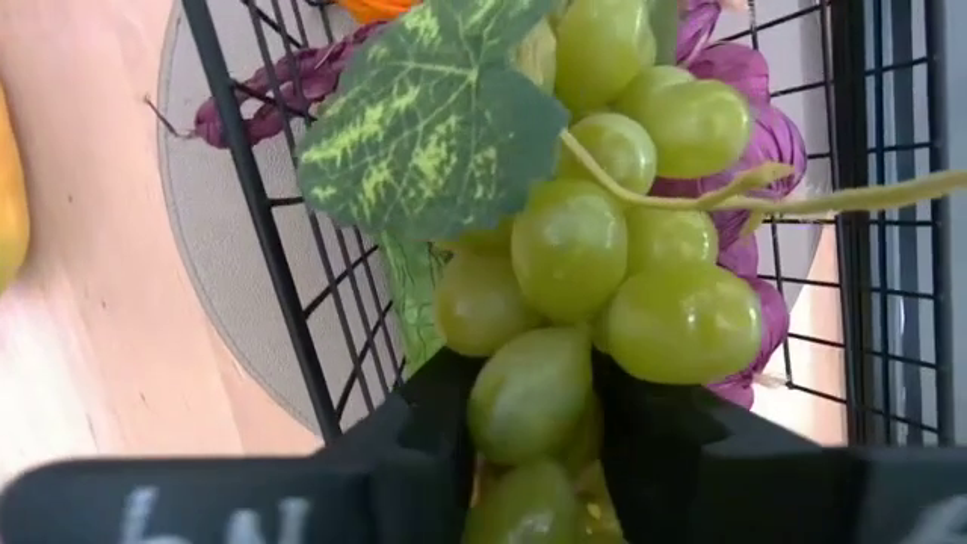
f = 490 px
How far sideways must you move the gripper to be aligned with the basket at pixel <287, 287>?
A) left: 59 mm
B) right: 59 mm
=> A
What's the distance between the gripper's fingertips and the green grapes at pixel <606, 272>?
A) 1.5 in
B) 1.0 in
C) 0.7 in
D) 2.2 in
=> A
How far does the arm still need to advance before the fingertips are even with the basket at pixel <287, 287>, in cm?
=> 1.6 cm.
